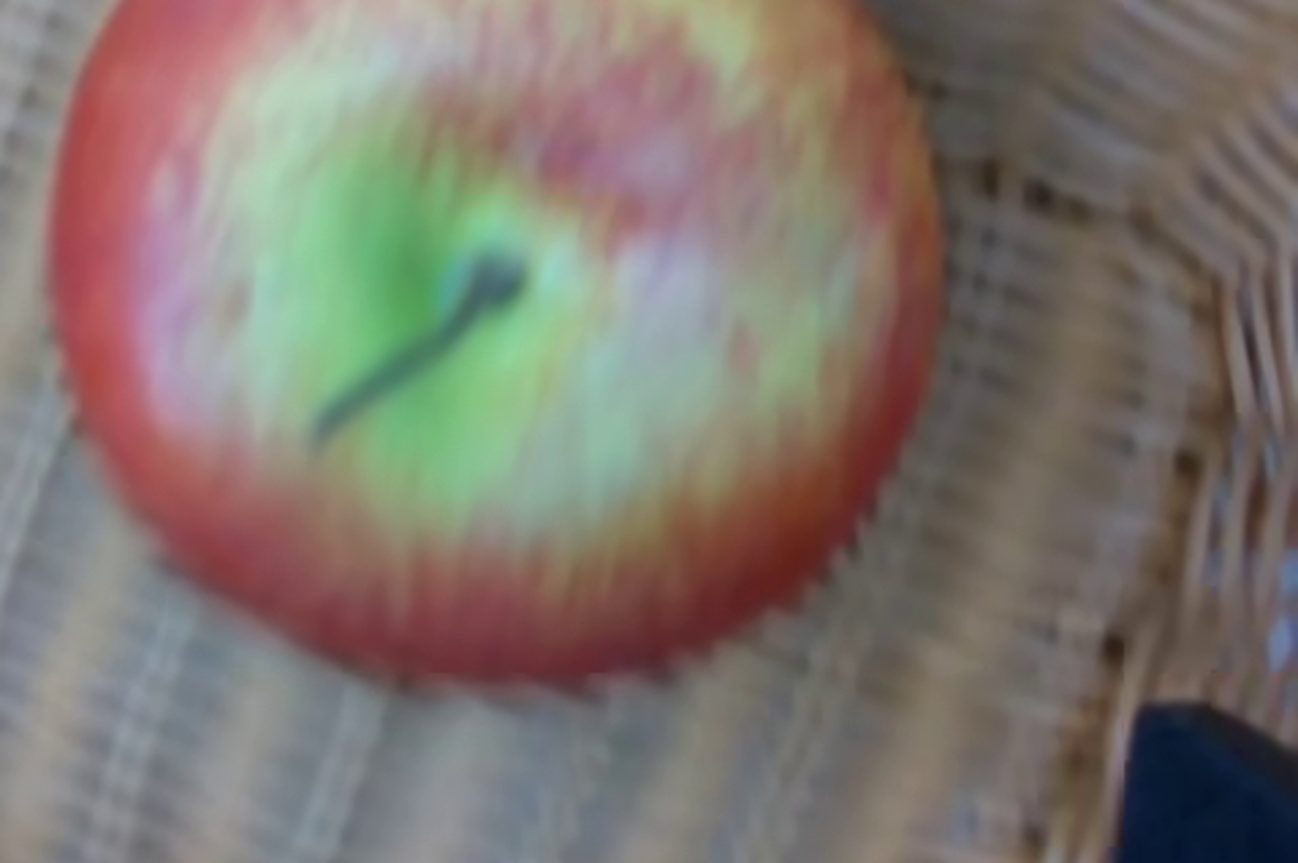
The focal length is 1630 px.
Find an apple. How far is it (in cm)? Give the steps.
Pixel: (498, 221)
Edges: (52, 251), (940, 251)
Size in pixels = 940 - 52 = 888 px
Actual size: about 7.2 cm
Depth = focal length * actual size / size in pixels = 1630 * 7.2 / 888 = 13.2 cm
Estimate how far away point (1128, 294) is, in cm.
19.1
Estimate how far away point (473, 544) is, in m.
0.128
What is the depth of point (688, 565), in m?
0.129
